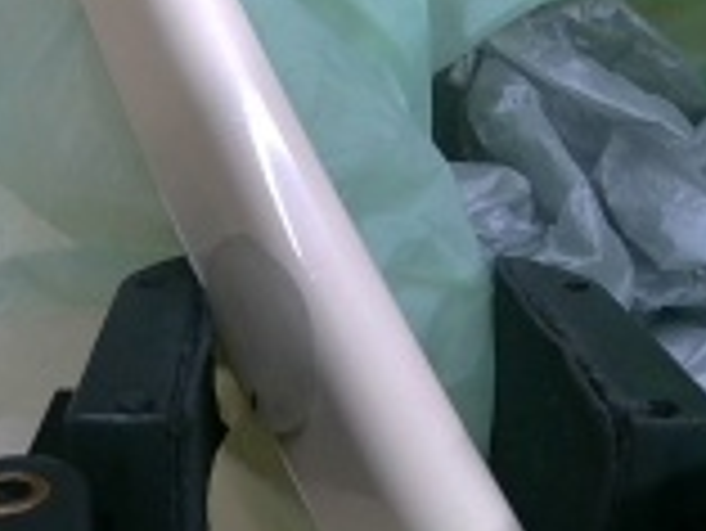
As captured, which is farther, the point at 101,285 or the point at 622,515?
the point at 101,285

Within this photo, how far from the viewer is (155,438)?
70 millimetres

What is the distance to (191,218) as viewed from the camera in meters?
0.087

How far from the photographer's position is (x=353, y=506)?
0.077 meters

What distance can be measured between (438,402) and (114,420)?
0.024 m

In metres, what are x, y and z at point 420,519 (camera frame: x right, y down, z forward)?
(0.005, 0.019, 0.072)

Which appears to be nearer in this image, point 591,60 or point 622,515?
point 622,515

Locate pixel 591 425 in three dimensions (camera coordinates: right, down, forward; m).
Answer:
(0.019, 0.013, 0.079)

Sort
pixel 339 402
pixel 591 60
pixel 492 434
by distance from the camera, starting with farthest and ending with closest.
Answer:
pixel 591 60
pixel 492 434
pixel 339 402

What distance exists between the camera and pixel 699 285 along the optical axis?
17.3cm

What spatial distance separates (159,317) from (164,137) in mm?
16

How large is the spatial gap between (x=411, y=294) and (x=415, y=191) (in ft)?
0.034

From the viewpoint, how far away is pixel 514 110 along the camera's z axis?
154 millimetres

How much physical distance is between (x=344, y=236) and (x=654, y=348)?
0.094 ft

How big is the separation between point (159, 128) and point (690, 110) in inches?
5.15

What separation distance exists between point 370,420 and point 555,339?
21 mm

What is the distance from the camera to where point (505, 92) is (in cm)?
15.5

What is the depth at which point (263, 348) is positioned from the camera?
0.082m

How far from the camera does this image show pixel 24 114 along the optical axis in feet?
0.357

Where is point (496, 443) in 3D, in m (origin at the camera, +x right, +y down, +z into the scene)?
(0.014, 0.017, 0.096)

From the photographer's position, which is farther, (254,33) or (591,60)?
(591,60)

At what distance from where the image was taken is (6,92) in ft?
0.363

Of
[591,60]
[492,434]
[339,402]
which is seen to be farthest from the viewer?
[591,60]
